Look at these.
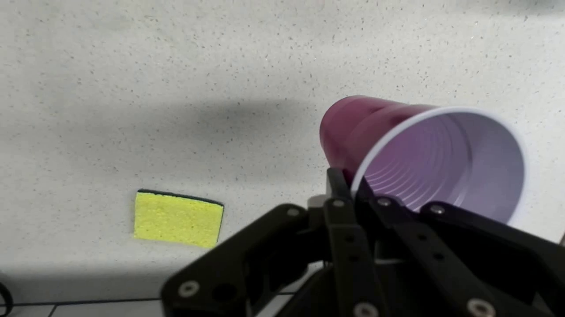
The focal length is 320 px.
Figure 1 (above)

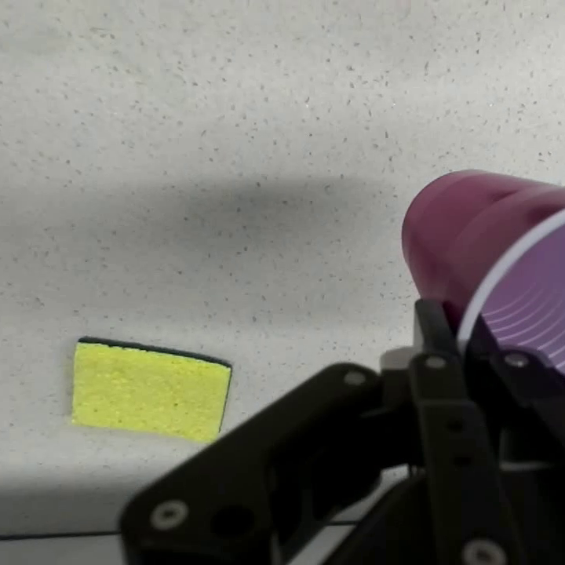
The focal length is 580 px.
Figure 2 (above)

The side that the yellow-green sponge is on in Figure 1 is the left.
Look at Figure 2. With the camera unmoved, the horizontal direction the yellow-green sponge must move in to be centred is right.
